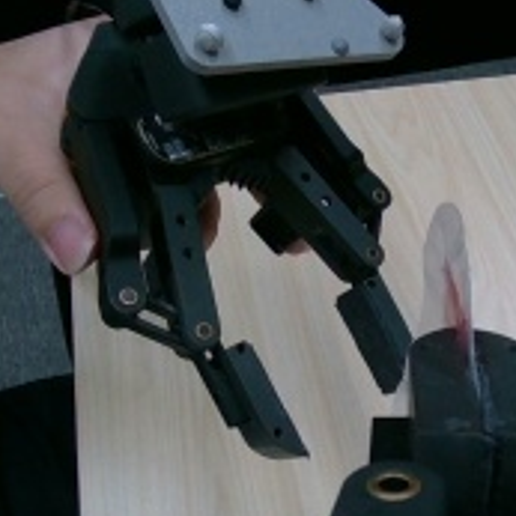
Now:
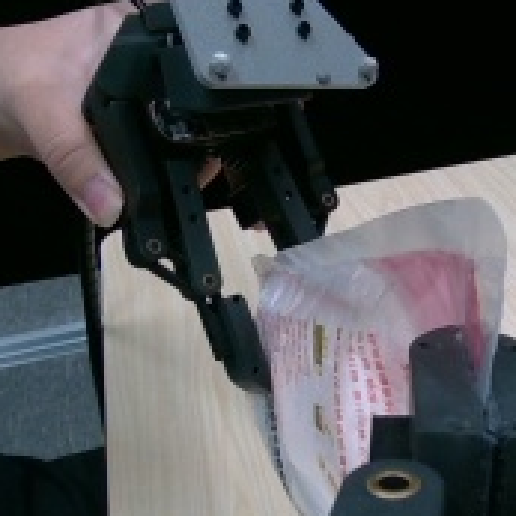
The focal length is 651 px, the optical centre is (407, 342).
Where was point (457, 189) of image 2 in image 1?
[480, 110]
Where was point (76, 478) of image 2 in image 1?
[41, 419]
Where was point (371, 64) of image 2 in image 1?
moved
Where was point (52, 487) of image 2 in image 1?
[18, 430]
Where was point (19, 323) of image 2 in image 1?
out of view
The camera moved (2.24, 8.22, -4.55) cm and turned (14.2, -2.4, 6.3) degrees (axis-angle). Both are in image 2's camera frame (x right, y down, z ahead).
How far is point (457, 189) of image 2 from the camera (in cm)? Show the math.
In image 1: (480, 110)
Lens distortion: small
Without the rotation = (480, 110) rotated by (-14.2, 2.4, -6.3) degrees = (487, 272)
Parallax in y = 272 - 189 = 83 px
Pixels from centre = 272 - 342 = -70 px
Depth = (focal length × move down - pixels from centre × move ahead) / parallax = (651 × 8.22 - (-70) × (-4.55)) / 83 = (5351.22 - 318.5) / 83 = 5032.72 / 83 = 60.6 cm
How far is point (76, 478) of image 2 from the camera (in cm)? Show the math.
In image 1: (41, 419)
Lens distortion: small
Without the rotation = (41, 419) rotated by (-14.2, 2.4, -6.3) degrees = (72, 629)
Parallax in y = 629 - 478 = 151 px
Pixels from centre = 629 - 342 = 287 px
Depth = (focal length × move down - pixels from centre × move ahead) / parallax = (651 × 8.22 - 287 × (-4.55)) / 151 = (5351.22 - (-1305.85)) / 151 = 6657.07 / 151 = 44.1 cm
